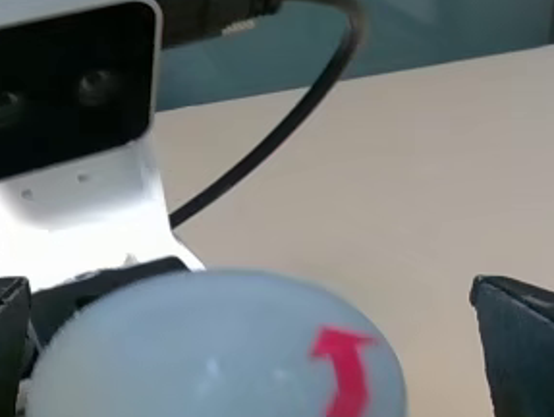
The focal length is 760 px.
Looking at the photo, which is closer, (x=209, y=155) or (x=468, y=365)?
(x=468, y=365)

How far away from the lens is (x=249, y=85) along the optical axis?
4.579ft

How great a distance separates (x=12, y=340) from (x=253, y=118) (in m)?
0.63

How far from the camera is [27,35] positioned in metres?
0.15

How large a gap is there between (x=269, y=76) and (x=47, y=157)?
1.25m

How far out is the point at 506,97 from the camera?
709 millimetres

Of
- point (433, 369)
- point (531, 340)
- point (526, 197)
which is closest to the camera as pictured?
point (531, 340)

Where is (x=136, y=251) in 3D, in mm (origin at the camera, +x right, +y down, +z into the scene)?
(-37, 11, 199)

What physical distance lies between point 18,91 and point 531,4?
5.055 feet

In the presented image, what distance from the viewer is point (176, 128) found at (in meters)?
0.73

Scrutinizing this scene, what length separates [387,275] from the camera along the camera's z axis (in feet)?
1.56

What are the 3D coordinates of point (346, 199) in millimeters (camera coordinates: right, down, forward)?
(49, -6, 566)

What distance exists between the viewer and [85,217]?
0.626 ft

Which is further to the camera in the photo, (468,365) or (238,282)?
(468,365)

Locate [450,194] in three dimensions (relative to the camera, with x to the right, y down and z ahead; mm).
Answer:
(121, -9, 560)

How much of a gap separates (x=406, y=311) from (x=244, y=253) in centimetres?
12.2

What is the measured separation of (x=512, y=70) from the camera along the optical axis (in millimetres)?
769

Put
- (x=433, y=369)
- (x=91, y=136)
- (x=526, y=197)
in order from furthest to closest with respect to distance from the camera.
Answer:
(x=526, y=197) > (x=433, y=369) > (x=91, y=136)

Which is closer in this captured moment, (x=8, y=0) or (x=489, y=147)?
(x=8, y=0)

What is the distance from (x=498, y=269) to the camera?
468 millimetres

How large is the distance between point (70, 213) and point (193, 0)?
59 mm

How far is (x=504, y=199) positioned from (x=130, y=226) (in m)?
0.40

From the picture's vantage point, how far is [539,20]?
61.98 inches
